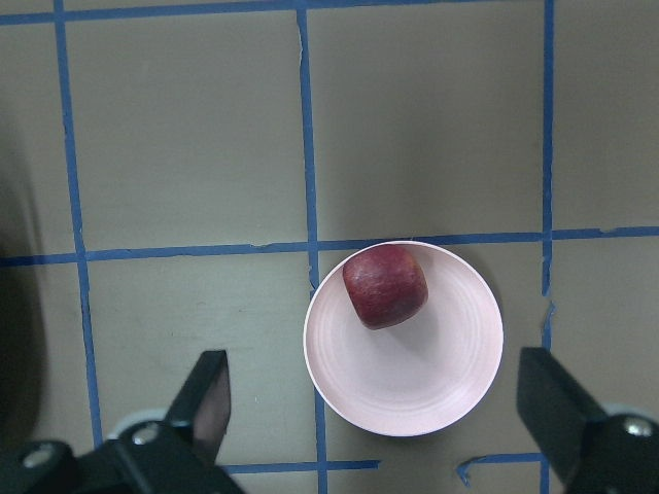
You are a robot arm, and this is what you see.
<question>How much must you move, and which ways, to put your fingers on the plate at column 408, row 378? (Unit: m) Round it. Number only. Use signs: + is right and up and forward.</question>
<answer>[0.05, -0.17, 0.32]</answer>
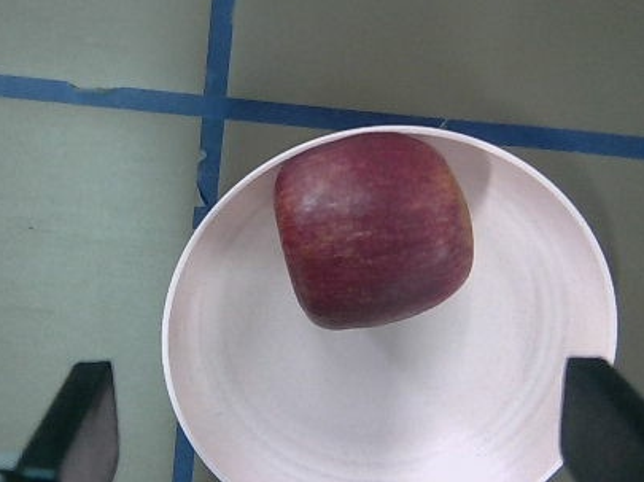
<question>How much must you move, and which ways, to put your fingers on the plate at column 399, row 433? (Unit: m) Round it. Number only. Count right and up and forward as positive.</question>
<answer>[0.04, -0.11, 0.18]</answer>
